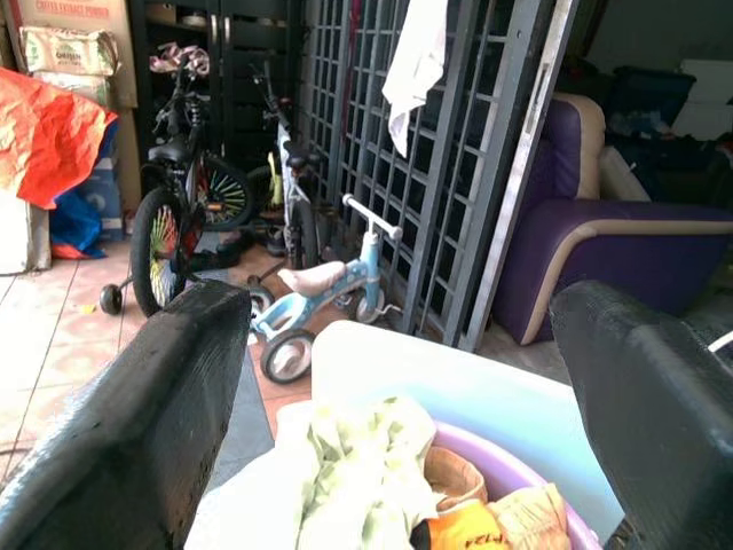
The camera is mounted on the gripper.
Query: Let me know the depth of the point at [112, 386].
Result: Roughly 6.1 cm.
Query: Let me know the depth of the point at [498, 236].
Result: Roughly 135.9 cm.
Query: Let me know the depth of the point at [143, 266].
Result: Roughly 133.7 cm.
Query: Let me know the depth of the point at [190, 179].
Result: Roughly 169.3 cm.
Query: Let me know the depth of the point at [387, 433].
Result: Roughly 46.7 cm.
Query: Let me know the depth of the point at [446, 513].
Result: Roughly 39.9 cm.
